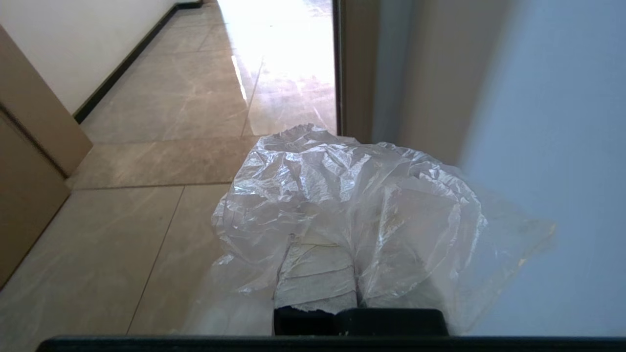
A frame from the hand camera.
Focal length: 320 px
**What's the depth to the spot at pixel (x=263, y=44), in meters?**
1.843 metres.

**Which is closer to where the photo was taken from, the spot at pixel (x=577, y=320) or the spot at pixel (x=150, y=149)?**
The spot at pixel (x=577, y=320).

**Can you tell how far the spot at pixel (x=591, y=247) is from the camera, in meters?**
0.240 metres.

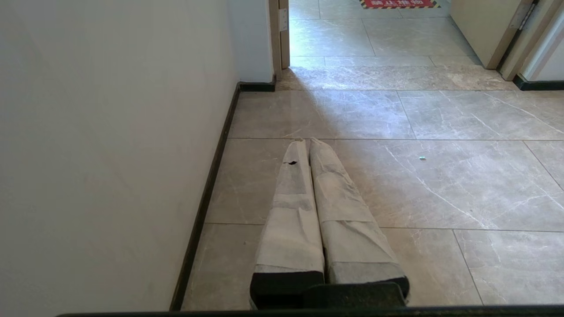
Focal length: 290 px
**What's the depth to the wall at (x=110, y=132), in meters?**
0.473 metres.

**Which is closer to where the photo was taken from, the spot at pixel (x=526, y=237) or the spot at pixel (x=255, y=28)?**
The spot at pixel (x=526, y=237).

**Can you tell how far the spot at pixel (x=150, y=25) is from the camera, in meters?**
0.593 metres.

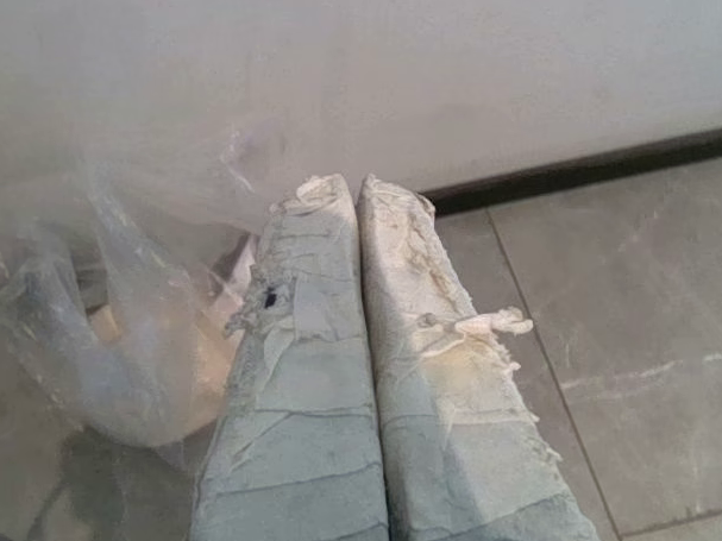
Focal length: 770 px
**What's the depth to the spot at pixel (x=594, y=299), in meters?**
0.832 metres.

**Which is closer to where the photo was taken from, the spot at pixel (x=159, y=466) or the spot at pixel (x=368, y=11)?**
The spot at pixel (x=368, y=11).

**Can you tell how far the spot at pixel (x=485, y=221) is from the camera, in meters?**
0.872 metres.

